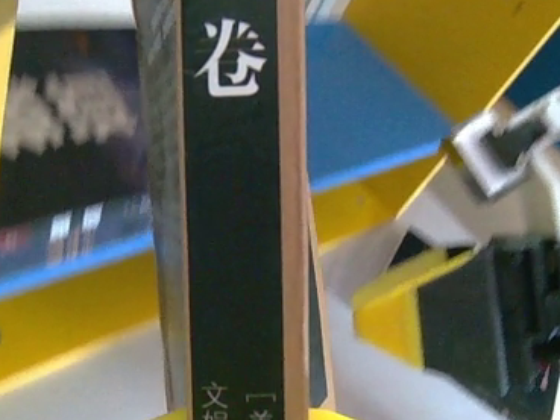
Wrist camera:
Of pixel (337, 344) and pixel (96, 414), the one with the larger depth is pixel (337, 344).
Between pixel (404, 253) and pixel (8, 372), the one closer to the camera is pixel (8, 372).
